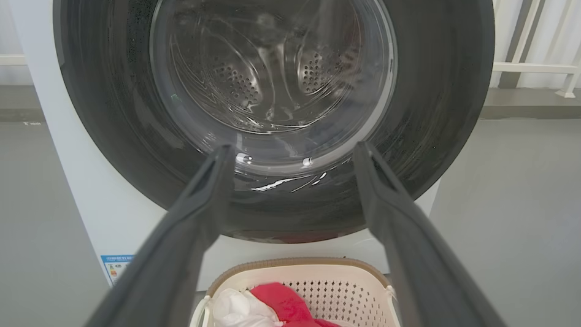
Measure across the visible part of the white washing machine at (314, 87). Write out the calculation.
Physical span: about 55.8 cm
Edges: (36, 87), (486, 87)
Span in pixels = 486 - 36 = 450 px
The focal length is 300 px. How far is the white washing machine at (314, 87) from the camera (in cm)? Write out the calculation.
Depth = focal length * physical span / span in pixels = 300 * 55.8 / 450 = 37.2 cm
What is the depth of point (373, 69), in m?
0.427
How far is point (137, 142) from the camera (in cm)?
39.4
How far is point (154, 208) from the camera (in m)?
0.478
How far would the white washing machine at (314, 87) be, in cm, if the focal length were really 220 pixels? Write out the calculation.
Depth = focal length * physical span / span in pixels = 220 * 55.8 / 450 = 27.3 cm
